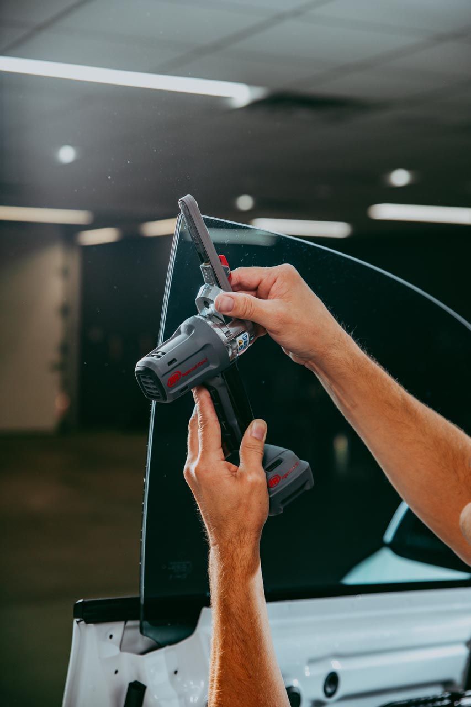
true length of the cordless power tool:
340 mm
